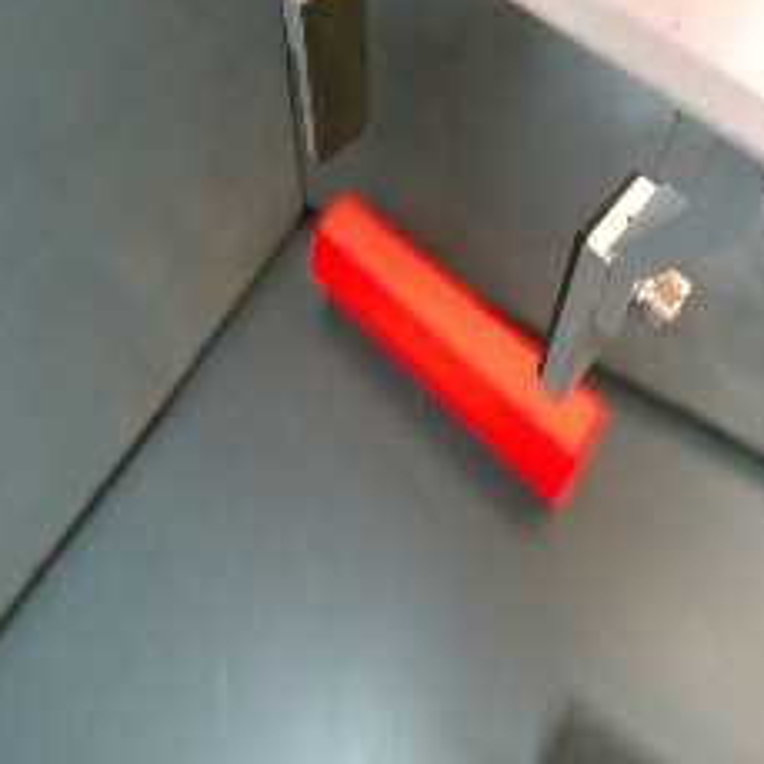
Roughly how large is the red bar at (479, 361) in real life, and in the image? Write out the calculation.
True span ≈ 15.1 cm
Opposite edges: (325, 215), (584, 460)
Apparent span = √((584 − 325)² + (460 − 215)²) = 357 px
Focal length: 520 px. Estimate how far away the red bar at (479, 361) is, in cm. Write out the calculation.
Distance = focal length × true span ÷ apparent span = 520 × 15.1 ÷ 357 = 22.0 cm
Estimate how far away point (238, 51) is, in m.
0.286
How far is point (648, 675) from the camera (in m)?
0.200
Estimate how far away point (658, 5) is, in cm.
6.5
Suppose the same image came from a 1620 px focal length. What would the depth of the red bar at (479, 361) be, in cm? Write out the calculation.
Distance = focal length × true span ÷ apparent span = 1620 × 15.1 ÷ 357 = 68.5 cm
